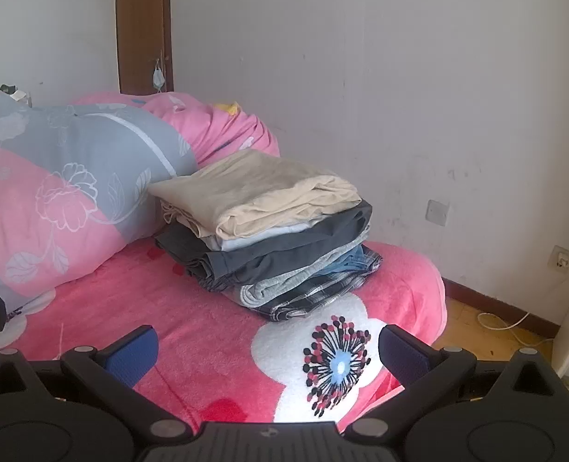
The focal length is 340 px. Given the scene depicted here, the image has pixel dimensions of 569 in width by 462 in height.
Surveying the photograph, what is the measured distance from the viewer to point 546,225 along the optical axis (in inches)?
41.15

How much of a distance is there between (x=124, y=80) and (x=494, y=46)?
2.912m

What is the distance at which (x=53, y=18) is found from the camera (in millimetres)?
2093

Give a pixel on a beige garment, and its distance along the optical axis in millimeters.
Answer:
(258, 195), 418 millimeters

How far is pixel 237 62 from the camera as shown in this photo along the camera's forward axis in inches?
70.85

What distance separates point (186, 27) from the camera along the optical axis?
1957 mm

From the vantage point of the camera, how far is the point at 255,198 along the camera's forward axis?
412 mm

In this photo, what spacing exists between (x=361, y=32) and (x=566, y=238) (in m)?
1.178

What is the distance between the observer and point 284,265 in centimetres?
43.0

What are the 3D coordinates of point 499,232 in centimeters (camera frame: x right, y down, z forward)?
(85.6, -0.2, 119.3)

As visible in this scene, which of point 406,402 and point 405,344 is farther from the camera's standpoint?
point 405,344

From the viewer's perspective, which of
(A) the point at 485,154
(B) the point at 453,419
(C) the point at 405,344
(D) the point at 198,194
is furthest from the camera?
(A) the point at 485,154

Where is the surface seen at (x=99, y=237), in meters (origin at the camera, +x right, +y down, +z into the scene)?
(-0.327, 0.008, 0.555)

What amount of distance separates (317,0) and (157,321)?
5.037ft

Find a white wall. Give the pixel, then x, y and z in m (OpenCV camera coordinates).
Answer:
(434, 89), at (0.586, -0.554, 1.184)

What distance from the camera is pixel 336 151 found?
157.5 cm

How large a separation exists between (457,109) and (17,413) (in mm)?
1411

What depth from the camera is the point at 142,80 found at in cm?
251.0

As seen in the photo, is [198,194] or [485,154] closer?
[198,194]
